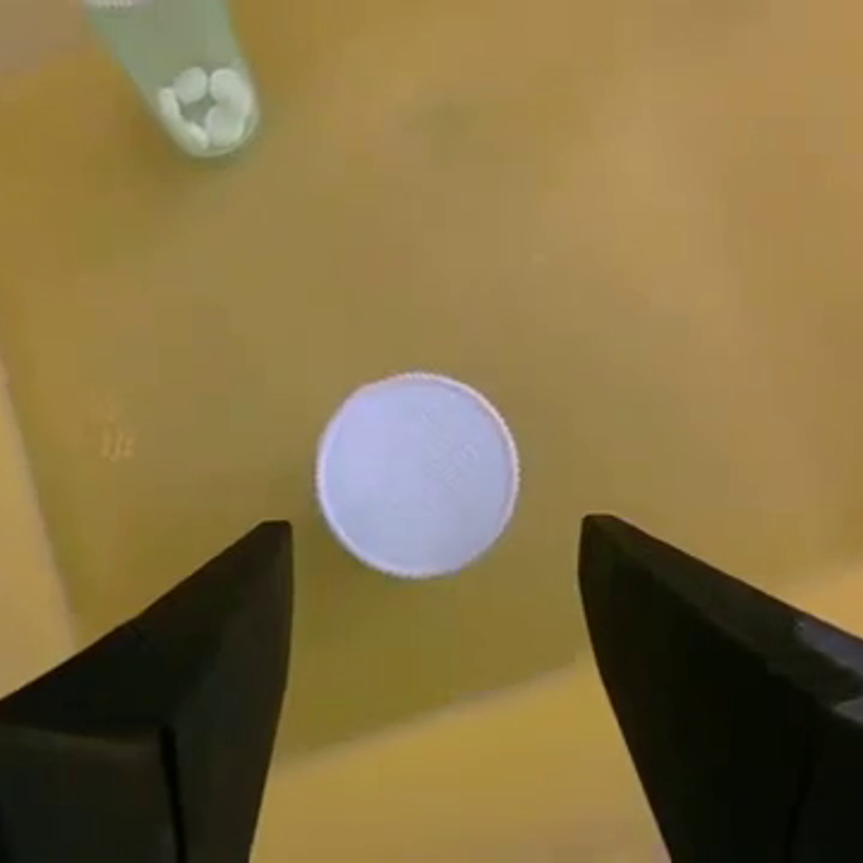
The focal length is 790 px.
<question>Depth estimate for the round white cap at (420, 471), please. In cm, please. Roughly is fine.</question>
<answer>About 10 cm from the camera.</answer>
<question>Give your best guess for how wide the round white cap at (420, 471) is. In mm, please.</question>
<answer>Looks like 25 mm.</answer>
